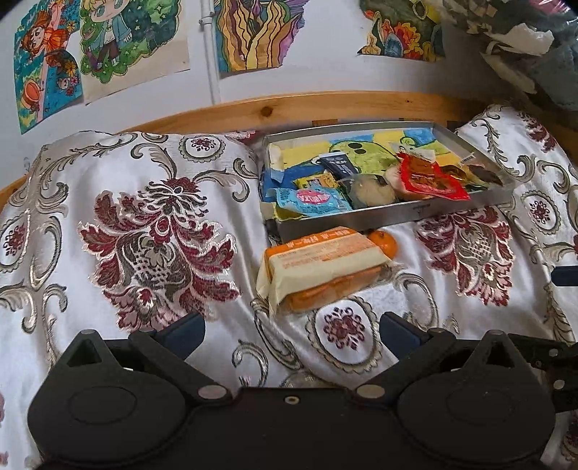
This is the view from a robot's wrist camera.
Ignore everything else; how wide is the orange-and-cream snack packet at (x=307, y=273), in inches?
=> 2.6 inches
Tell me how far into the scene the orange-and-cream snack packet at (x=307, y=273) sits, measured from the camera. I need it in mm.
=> 223 millimeters
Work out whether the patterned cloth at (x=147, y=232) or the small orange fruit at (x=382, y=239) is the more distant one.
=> the small orange fruit
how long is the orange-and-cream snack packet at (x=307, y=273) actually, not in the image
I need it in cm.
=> 12.2 centimeters
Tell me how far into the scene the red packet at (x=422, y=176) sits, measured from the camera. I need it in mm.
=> 311 millimeters
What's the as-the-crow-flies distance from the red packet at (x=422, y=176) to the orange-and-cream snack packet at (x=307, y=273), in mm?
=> 211 millimeters
